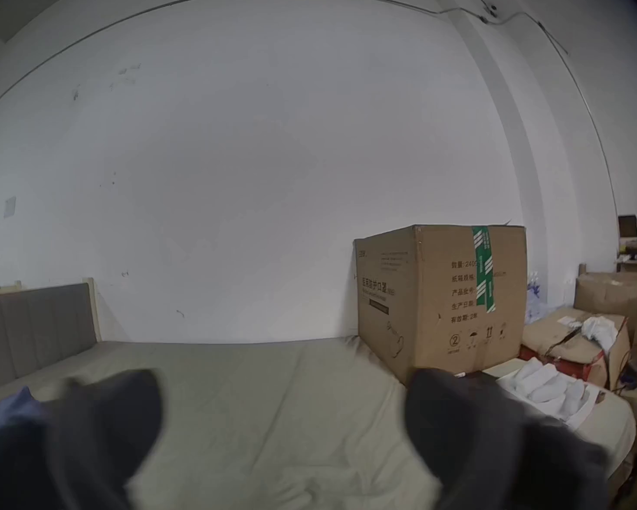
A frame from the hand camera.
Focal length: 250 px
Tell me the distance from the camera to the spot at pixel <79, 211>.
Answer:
39.9 in or so.
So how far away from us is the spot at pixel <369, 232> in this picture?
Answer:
That's 50.8 in.
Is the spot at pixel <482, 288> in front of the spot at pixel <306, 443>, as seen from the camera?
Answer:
no
